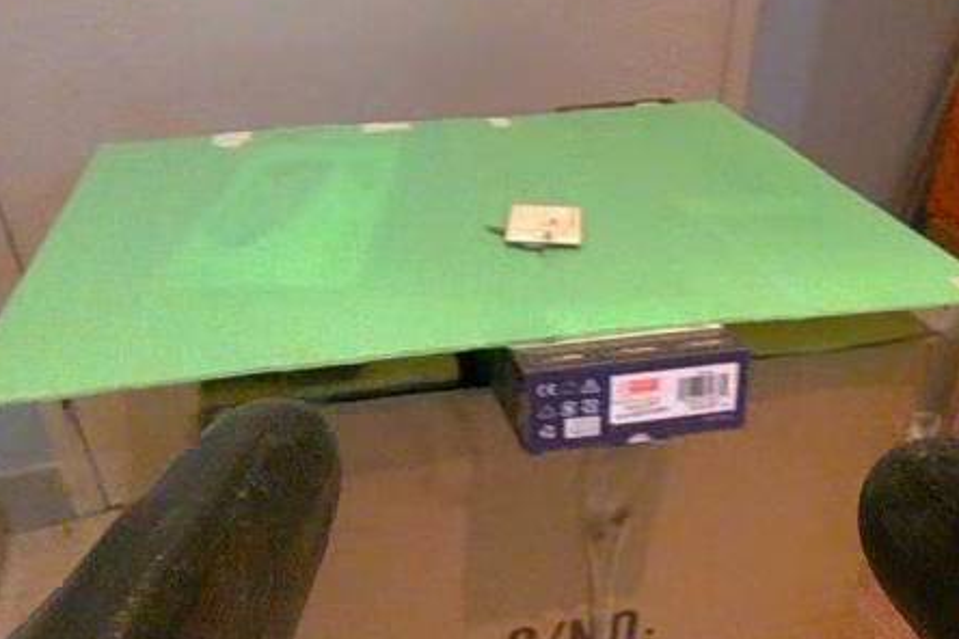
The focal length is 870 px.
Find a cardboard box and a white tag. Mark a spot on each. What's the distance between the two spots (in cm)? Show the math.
Cardboard box: at (482, 609), depth ~ 62.6 cm
White tag: at (534, 225), depth ~ 59.4 cm
Gap across the image ~ 27.2 cm
Depth gap = 62.6 - 59.4 = 3.2 cm
Straight-line distance = sqrt(gap across the image**2 + depth gap**2) = sqrt(27.2**2 + 3.2**2) = 27.4 cm
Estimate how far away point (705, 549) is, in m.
0.647
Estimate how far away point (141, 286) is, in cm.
52.8
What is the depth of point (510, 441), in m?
0.552
